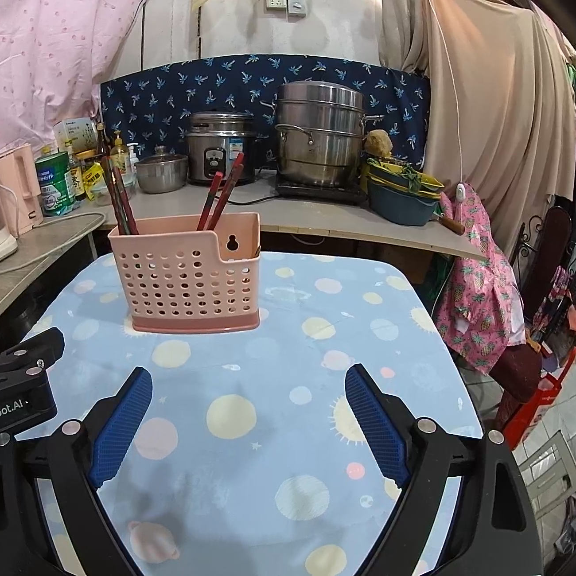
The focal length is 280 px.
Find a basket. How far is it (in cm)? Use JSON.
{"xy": [187, 281], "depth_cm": 32.8}
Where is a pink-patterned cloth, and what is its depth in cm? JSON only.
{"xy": [472, 317], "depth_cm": 66.2}
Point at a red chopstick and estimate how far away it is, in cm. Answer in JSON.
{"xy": [202, 224], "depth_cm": 31.9}
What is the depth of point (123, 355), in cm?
33.3
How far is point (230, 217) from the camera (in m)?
0.347
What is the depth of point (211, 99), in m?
0.898
